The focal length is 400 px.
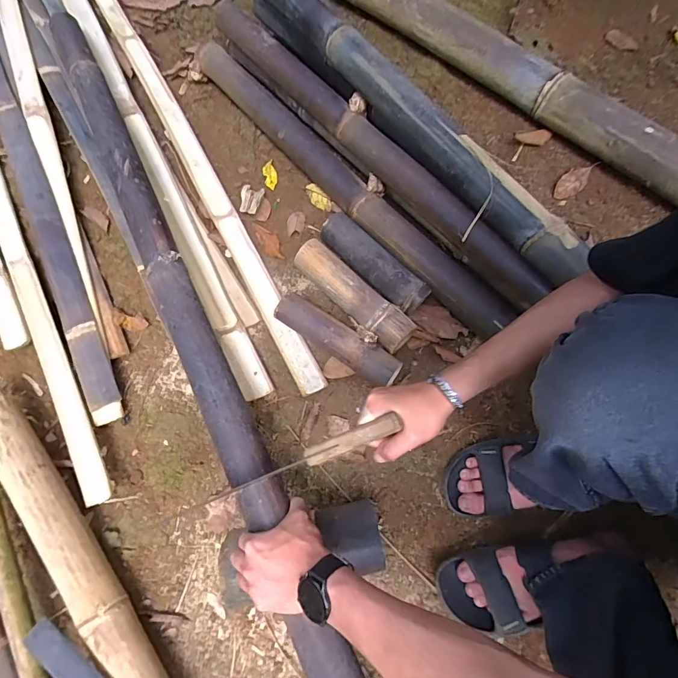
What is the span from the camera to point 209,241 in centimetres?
80.1

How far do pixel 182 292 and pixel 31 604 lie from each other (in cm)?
51.3

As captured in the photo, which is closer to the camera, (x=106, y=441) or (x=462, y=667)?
(x=462, y=667)

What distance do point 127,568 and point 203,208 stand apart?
0.651 meters

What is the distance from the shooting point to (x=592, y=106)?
73.2cm

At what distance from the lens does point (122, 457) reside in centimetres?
67.6

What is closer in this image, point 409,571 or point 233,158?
point 409,571

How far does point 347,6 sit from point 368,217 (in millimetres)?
576

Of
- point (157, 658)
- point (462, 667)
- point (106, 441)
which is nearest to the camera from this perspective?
point (462, 667)

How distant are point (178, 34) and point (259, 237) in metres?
0.638

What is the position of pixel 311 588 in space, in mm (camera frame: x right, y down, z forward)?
(-29, 256, 416)

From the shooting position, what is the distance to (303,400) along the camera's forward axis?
707 mm

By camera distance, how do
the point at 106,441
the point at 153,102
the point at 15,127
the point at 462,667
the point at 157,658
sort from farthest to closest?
the point at 153,102 > the point at 15,127 > the point at 106,441 > the point at 157,658 > the point at 462,667

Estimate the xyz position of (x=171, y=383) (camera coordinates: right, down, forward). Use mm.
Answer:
(-291, 77, 705)

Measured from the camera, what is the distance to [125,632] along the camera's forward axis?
55.1 centimetres

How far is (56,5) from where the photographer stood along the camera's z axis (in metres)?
0.970

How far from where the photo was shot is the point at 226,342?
70.4 centimetres

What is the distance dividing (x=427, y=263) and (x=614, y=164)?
16.72 inches

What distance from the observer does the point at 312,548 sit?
0.451m

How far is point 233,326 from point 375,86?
47.4 centimetres

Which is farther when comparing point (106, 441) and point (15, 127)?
point (15, 127)

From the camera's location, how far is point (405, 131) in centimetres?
67.7

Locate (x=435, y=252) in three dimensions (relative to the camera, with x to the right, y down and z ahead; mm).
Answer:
(173, -155, 729)
